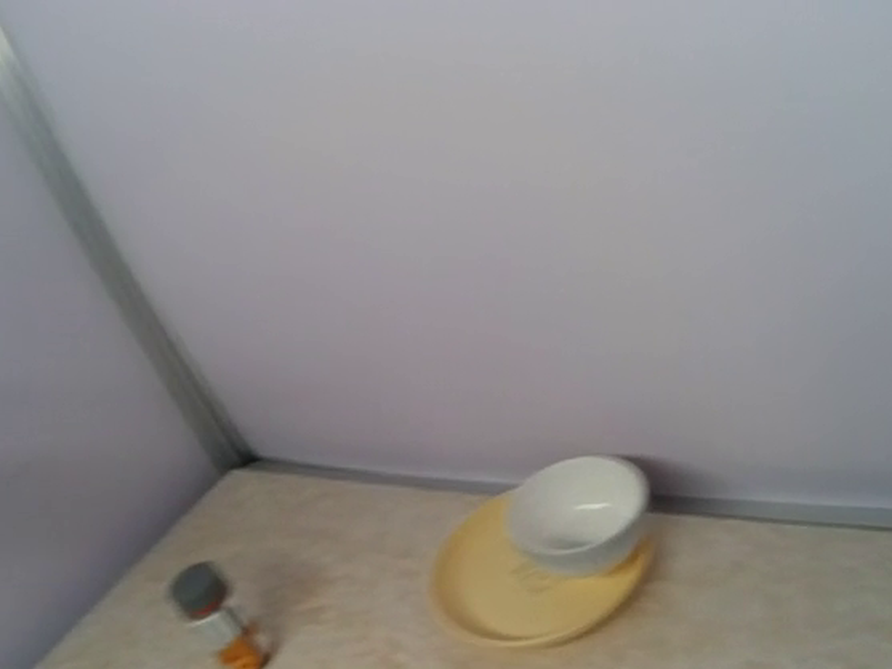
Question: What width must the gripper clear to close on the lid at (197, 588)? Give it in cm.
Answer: 4.5 cm

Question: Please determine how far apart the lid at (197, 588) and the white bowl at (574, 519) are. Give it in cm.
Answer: 33.6 cm

